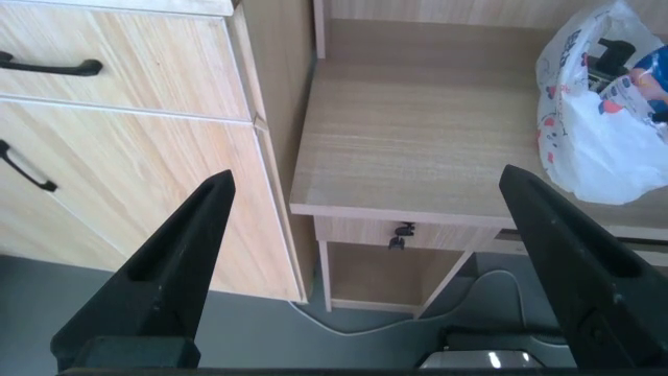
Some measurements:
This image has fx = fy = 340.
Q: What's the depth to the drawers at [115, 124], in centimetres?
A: 45.3 cm
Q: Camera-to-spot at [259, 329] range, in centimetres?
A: 107.6 cm
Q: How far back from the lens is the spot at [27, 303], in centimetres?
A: 114.8 cm
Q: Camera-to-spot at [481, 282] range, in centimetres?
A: 114.9 cm
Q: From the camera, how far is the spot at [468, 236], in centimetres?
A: 55.5 cm
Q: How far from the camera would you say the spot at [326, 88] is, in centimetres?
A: 61.3 cm
